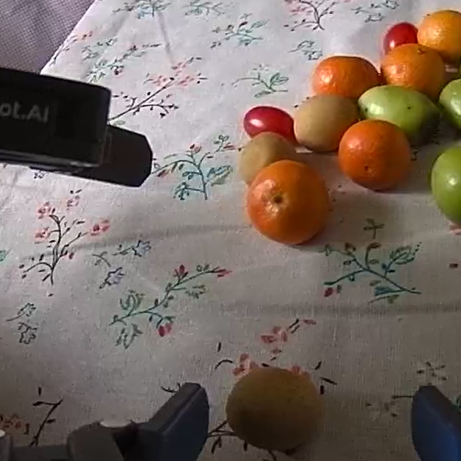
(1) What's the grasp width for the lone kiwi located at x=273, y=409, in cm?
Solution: Around 3 centimetres.
